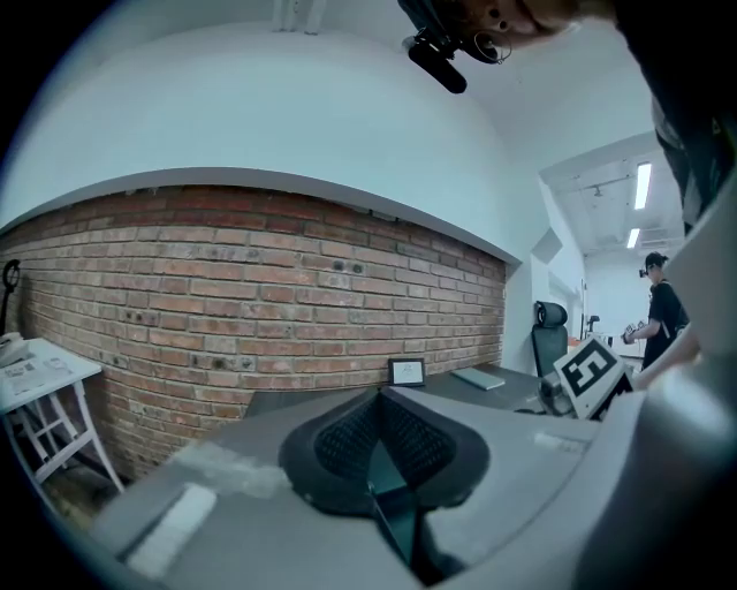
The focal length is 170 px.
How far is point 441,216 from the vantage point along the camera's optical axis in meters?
0.598

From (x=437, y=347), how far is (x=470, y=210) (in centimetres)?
63.9

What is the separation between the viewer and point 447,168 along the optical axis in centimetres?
62.5

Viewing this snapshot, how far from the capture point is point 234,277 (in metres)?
0.453

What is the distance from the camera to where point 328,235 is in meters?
0.572

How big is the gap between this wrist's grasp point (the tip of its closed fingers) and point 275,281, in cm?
50.9

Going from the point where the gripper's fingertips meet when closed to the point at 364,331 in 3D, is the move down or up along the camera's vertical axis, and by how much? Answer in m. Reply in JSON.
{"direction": "down", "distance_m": 0.072}

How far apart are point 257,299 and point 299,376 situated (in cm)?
28.4

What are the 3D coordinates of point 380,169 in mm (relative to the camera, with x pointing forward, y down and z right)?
(502, -421, 33)

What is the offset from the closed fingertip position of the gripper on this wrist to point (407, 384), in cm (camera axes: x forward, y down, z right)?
(50.2, 28.1, 13.0)

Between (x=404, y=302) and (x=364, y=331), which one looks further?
(x=404, y=302)

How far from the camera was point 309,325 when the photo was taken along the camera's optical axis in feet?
1.776

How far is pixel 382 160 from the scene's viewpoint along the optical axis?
0.505 m

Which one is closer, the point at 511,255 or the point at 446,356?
the point at 446,356

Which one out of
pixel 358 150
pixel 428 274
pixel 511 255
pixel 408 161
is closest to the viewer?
pixel 358 150

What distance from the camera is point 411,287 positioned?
697 millimetres

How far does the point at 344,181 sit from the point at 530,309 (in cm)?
117.9

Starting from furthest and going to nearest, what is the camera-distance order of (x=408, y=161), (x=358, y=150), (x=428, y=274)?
(x=428, y=274), (x=408, y=161), (x=358, y=150)

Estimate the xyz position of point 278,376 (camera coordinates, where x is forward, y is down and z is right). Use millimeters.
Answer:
(493, 258, -299)

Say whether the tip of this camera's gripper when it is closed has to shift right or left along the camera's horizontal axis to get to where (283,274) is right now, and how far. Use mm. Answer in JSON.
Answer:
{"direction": "left", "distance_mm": 283}

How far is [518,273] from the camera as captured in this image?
2.971 ft

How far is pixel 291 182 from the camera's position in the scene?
1.434ft

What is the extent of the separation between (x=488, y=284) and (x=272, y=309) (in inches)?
42.95

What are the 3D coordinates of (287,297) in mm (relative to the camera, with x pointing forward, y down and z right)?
(517, 4, -263)

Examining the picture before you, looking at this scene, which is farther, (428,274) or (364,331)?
(428,274)

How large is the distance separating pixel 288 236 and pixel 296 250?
54 millimetres

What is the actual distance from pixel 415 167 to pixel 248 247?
65.0 centimetres
